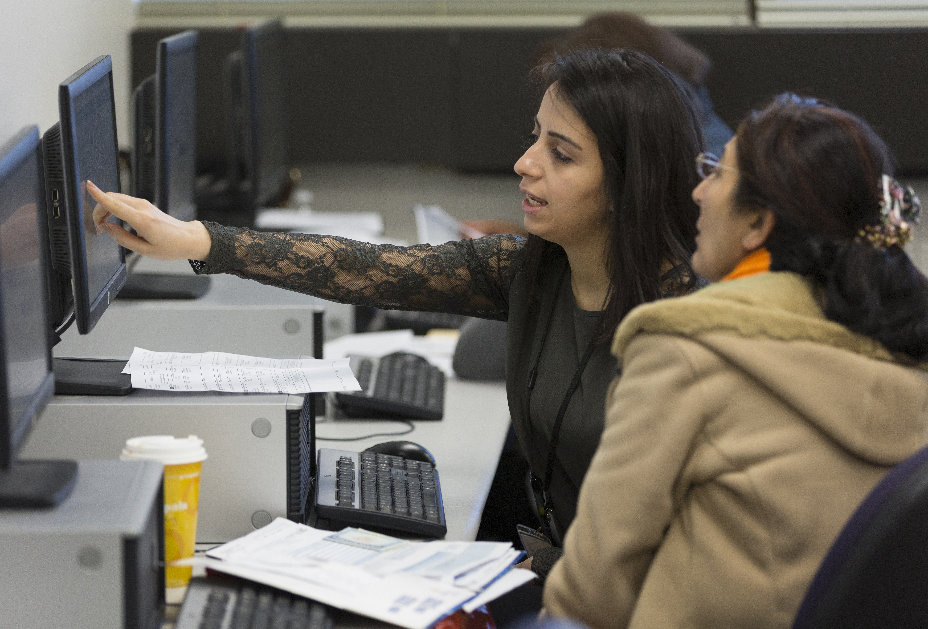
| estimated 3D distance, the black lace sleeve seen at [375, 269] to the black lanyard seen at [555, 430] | 1 foot |
